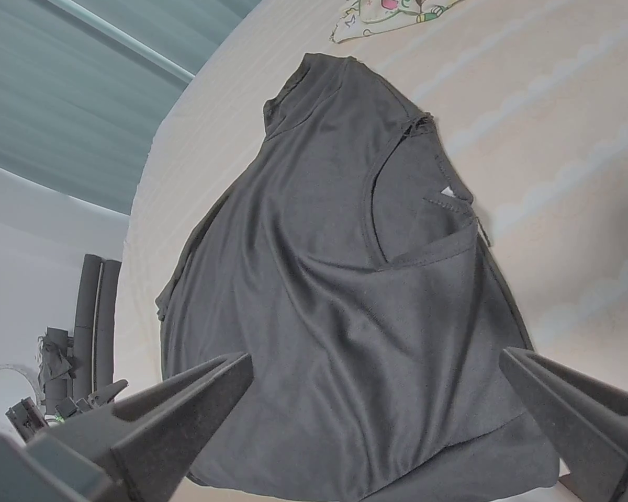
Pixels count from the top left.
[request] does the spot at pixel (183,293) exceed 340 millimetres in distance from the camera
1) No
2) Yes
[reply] 2
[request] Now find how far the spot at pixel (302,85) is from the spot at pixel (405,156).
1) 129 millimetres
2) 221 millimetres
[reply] 2
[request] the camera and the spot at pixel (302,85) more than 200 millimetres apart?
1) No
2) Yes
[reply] 2
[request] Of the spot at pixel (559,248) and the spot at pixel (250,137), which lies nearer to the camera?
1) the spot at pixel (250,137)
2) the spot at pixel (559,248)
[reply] 2
